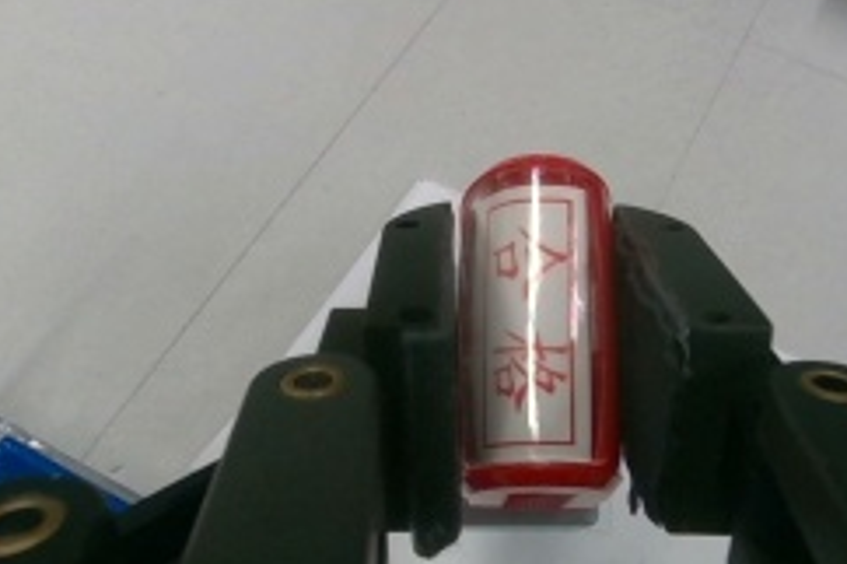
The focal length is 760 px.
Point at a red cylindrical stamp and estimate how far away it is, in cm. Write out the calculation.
Position in the image: (537, 369)
Edge pixels: (531, 155), (544, 509)
Apparent size = √((544 − 531)² + (509 − 155)²) = 354 px
Physical size ≈ 5.0 cm
Depth = focal length × physical size ÷ apparent size = 760 × 5.0 ÷ 354 = 10.7 cm
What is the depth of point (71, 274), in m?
0.195
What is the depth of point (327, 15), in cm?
23.9
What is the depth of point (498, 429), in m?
0.100
